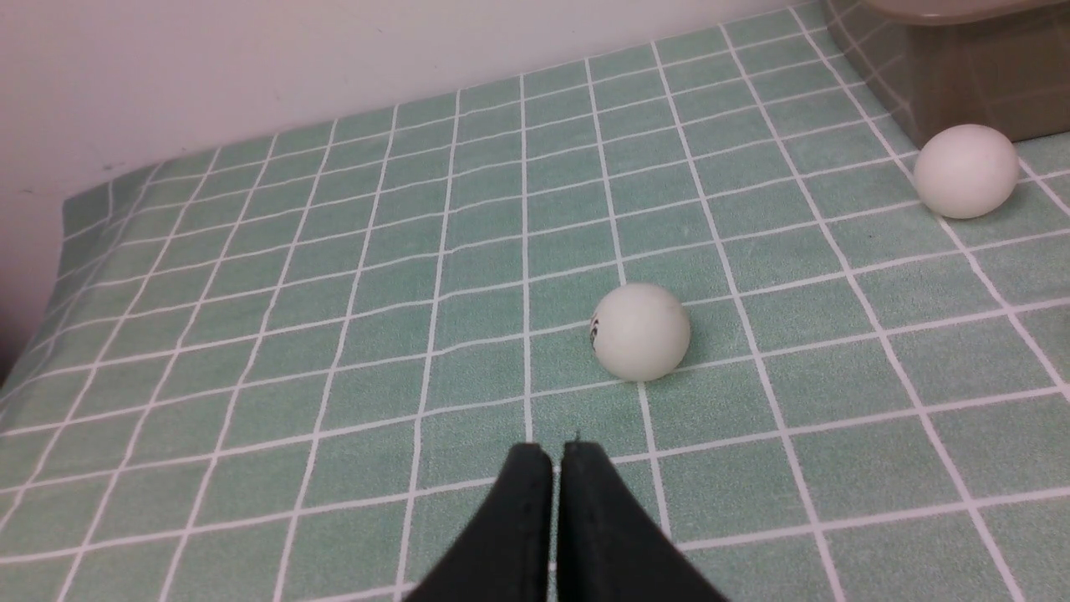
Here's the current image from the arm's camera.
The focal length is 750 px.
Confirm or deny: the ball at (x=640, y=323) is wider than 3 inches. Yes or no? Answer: No
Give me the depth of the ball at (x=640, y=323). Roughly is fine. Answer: Approximately 11 inches
